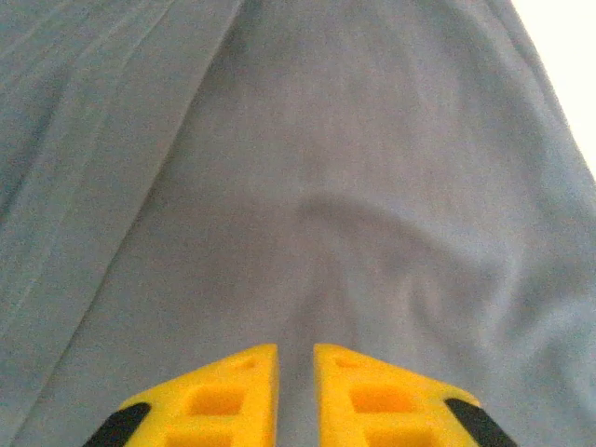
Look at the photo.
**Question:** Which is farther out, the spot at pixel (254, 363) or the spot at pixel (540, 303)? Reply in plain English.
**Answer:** Given the spot at pixel (254, 363) and the spot at pixel (540, 303), the farther one from the lens is the spot at pixel (540, 303).

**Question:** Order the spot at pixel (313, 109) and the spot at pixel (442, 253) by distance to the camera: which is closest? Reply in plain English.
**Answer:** The nearer to the camera, of the spot at pixel (313, 109) and the spot at pixel (442, 253), is the spot at pixel (313, 109).

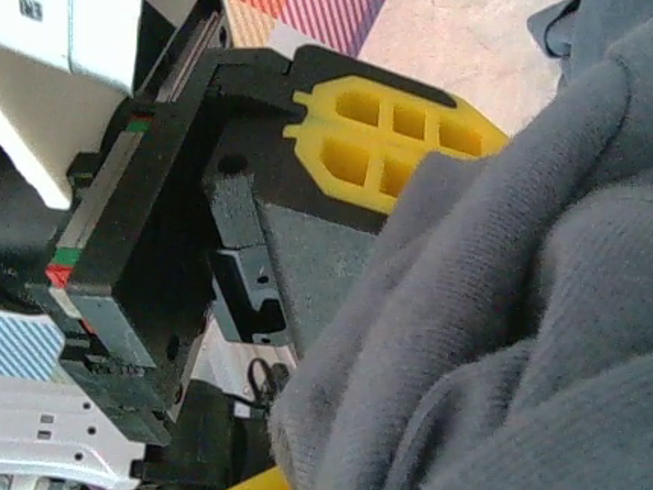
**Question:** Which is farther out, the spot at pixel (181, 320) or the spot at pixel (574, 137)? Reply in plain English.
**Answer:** Given the spot at pixel (181, 320) and the spot at pixel (574, 137), the farther one from the lens is the spot at pixel (181, 320).

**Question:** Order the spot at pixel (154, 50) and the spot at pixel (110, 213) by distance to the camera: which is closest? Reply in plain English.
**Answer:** The nearer to the camera, of the spot at pixel (154, 50) and the spot at pixel (110, 213), is the spot at pixel (110, 213).

